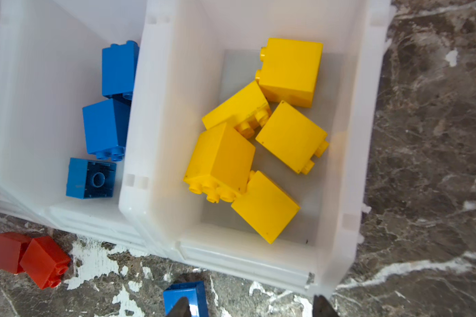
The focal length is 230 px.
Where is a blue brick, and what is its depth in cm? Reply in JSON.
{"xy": [105, 115], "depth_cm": 19.2}
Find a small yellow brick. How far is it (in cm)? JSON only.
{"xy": [266, 207], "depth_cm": 16.0}
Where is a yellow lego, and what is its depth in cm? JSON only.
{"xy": [287, 77], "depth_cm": 15.8}
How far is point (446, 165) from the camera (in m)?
0.166
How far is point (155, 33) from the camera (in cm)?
13.2
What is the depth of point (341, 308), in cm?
17.9
